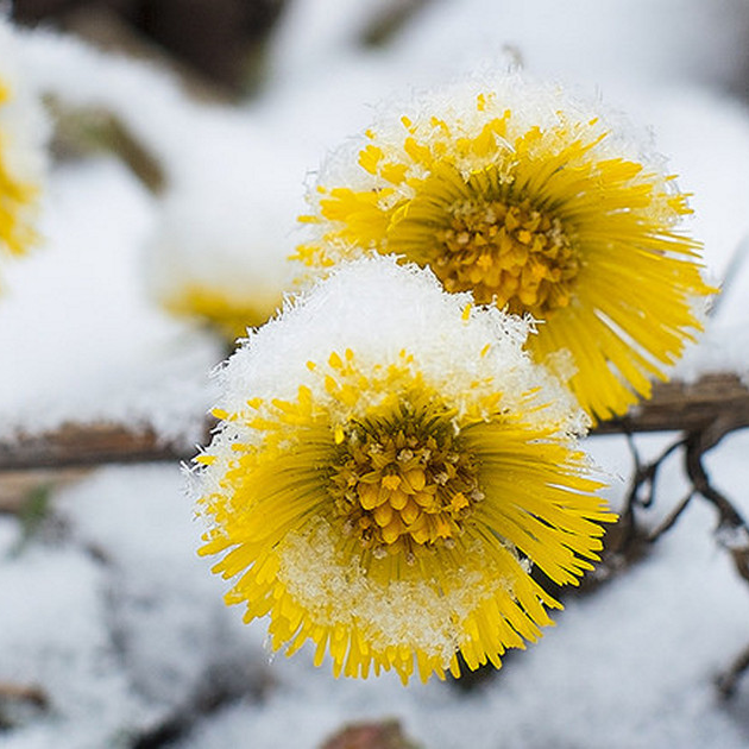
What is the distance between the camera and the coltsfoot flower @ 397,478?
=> It's 9.3 centimetres away.
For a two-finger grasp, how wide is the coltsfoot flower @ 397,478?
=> Probably around 2.4 centimetres.
